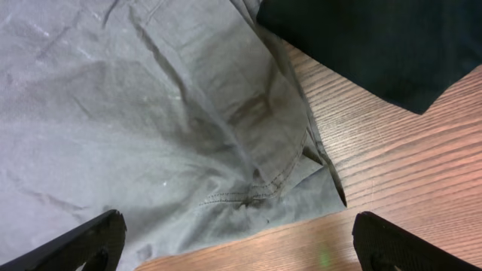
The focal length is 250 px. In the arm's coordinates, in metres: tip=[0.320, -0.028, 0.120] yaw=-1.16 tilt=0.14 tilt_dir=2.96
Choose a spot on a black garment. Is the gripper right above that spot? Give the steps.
Black garment: at (361, 38)
Where the gripper would land: (251, 98)
Gap right in the image ~ 0.074 m
Gap up in the image ~ 0.050 m
Image right, in the arm's axes = (cos(yaw), sin(yaw)) = (cos(-1.16), sin(-1.16)) = (0.399, -0.917)
Image up, in the arm's axes = (-sin(yaw), cos(yaw)) = (0.917, 0.399)
Move = gap right * image right + gap up * image up = 0.074 * (0.399, -0.917) + 0.050 * (0.917, 0.399) = (0.075, -0.048) m
Target = tip + move = (0.320, -0.028) + (0.075, -0.048) = (0.395, -0.076) m
Distance to move = sqrt(0.075**2 + (-0.048)**2) = 0.089 m
Lined up (within 0.02 m)? 0.089 >= 0.02, so no
